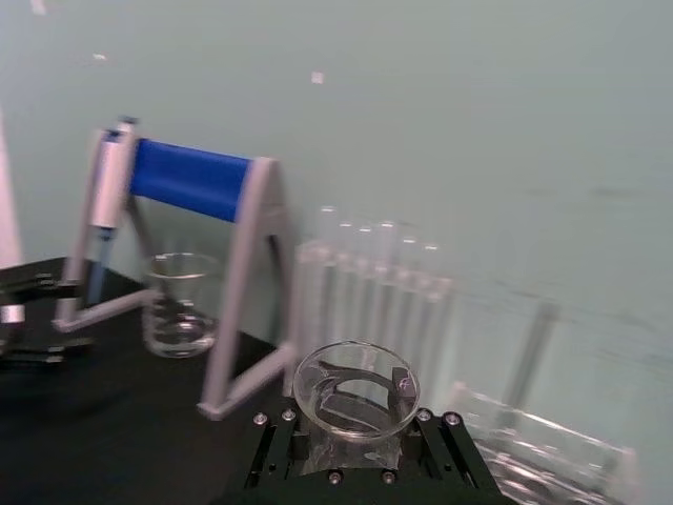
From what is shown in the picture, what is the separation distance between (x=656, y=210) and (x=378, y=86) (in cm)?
27.4

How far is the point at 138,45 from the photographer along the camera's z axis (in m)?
0.613

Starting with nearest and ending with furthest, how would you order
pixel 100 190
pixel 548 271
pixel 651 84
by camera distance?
1. pixel 651 84
2. pixel 548 271
3. pixel 100 190

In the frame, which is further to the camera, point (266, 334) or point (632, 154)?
point (266, 334)

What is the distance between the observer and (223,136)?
0.562 metres

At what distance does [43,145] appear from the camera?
826mm

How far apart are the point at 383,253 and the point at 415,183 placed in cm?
8.5

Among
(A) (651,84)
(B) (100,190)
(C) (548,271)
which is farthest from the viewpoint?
(B) (100,190)

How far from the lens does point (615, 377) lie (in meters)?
0.373

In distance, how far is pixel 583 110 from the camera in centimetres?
34.0

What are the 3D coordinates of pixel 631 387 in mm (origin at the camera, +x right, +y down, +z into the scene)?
(267, 121, 368)

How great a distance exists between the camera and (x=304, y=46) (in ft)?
1.528

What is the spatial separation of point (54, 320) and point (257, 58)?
0.466m

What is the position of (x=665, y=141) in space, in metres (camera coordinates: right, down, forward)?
(0.256, -0.086, 0.317)

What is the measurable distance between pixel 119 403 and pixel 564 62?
0.547m

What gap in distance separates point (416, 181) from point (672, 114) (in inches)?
8.29

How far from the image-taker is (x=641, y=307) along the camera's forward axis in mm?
350

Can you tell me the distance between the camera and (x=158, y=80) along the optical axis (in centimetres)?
60.6

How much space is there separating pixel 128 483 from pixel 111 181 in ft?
1.097

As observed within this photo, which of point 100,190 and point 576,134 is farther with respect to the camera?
point 100,190

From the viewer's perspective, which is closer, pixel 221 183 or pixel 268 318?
pixel 221 183

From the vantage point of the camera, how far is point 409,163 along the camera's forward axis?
16.96 inches

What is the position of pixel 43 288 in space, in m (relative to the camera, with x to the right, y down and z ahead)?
(-0.285, 0.035, 0.402)
